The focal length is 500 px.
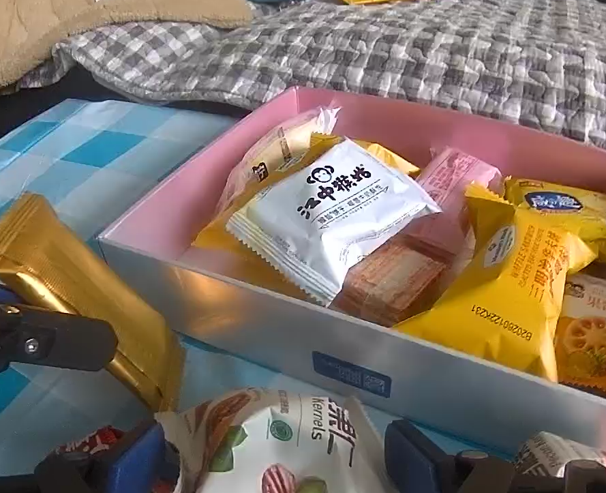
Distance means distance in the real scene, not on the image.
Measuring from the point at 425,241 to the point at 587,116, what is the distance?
7.04 inches

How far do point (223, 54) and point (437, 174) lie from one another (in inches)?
10.63

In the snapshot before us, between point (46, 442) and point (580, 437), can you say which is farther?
point (46, 442)

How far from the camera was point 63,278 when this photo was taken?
0.16m

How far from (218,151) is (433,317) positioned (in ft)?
0.54

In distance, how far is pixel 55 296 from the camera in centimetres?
15.7

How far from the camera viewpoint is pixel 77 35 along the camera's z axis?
50.2 centimetres

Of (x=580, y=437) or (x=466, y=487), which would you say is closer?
(x=466, y=487)

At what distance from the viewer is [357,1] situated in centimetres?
52.8

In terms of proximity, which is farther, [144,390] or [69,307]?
[144,390]

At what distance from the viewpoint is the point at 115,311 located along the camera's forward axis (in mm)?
180

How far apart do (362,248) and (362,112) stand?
0.15 m

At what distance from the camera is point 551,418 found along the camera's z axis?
14.5 centimetres

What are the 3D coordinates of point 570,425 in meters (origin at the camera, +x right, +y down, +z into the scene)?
(0.089, 0.055, 0.143)

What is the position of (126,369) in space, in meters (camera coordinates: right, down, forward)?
(-0.066, 0.045, 0.178)

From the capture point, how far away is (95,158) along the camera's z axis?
1.274 feet

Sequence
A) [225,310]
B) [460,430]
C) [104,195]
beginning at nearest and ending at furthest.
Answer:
[460,430] < [225,310] < [104,195]

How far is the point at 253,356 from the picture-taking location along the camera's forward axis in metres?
0.21

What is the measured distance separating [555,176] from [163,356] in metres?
0.25

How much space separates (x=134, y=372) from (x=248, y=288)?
0.179 feet

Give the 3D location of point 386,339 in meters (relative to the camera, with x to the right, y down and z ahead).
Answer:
(0.028, 0.030, 0.165)

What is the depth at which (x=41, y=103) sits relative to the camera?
1.847 feet

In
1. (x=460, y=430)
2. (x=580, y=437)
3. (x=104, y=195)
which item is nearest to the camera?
(x=580, y=437)
